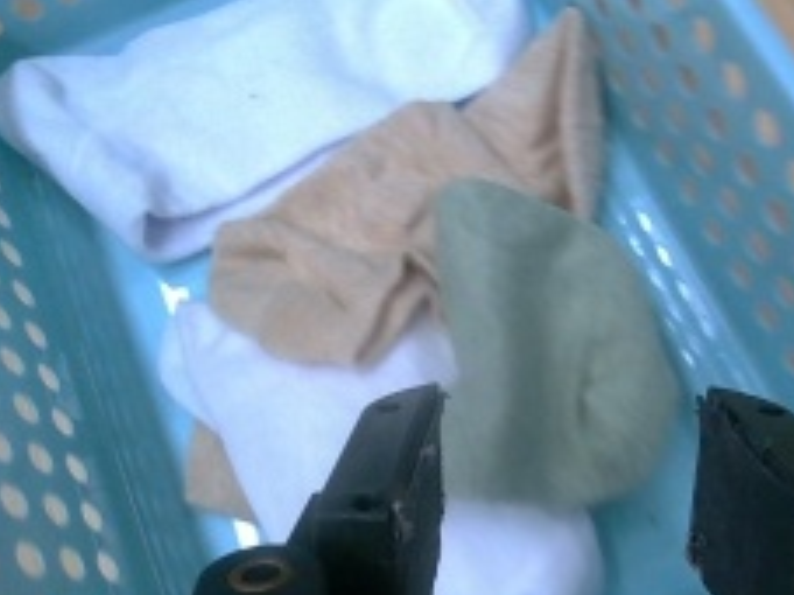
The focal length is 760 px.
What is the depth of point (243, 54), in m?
0.258
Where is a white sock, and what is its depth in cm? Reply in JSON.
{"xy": [180, 127], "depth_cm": 25.0}
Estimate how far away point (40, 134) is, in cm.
24.4
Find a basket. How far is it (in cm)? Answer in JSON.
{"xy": [5, 309], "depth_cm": 21.3}
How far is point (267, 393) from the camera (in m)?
0.212
